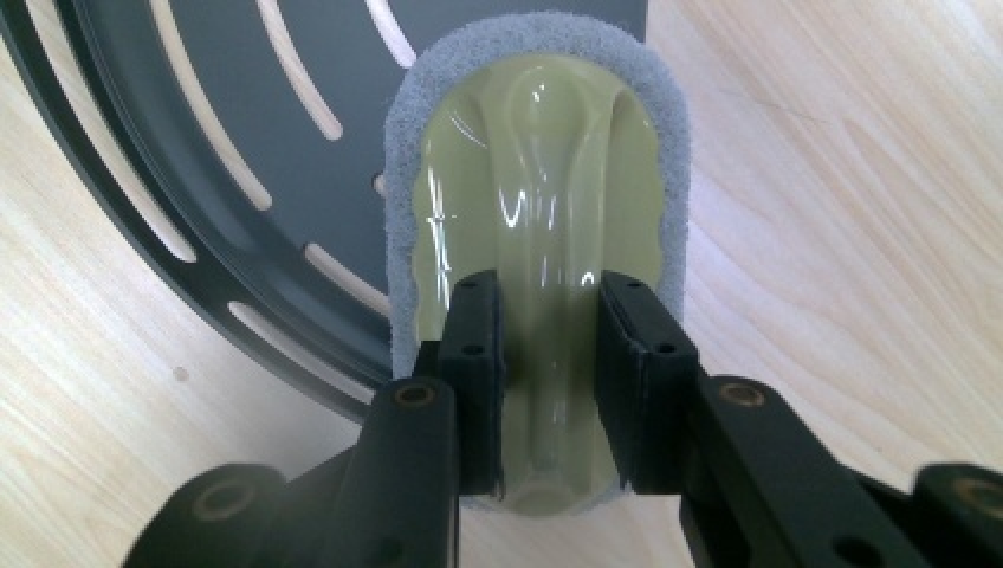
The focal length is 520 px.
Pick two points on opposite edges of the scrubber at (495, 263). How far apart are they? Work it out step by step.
Physical size ≈ 7.6 cm
Endpoints: (389, 263), (682, 263)
Apparent size = 682 − 389 = 293 px
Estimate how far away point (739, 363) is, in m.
0.216
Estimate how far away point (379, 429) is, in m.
0.064
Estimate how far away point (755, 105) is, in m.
0.200
